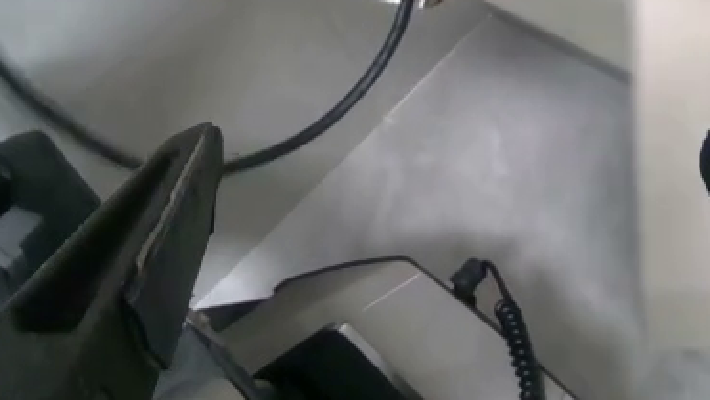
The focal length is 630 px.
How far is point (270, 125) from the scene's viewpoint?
883 mm

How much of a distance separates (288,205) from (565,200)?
1.439 feet

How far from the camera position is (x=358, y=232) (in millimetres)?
1031

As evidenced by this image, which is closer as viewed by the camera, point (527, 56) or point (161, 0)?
point (161, 0)

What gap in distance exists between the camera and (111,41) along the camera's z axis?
0.696 meters

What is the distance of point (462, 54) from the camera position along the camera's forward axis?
3.412 feet

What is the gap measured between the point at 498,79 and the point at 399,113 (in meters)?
0.178

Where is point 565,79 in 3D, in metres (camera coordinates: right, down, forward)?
(0.328, -0.187, 0.937)

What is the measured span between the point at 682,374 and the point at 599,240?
19.8cm

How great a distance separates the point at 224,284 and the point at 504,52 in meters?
0.609

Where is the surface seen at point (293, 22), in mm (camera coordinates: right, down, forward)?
(-76, -227, 800)

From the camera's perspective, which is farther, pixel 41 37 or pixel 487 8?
pixel 487 8

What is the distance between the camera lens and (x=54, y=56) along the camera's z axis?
676 mm

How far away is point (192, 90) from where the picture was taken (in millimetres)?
788

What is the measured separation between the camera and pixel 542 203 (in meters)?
0.891

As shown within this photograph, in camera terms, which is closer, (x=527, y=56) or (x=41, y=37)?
(x=41, y=37)

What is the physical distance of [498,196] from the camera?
3.052ft

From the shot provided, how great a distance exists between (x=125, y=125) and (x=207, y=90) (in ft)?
0.342

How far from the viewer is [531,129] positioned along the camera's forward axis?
0.940 m

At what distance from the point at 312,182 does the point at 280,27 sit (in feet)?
1.024

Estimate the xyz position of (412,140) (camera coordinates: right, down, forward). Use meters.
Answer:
(0.098, -0.099, 1.042)
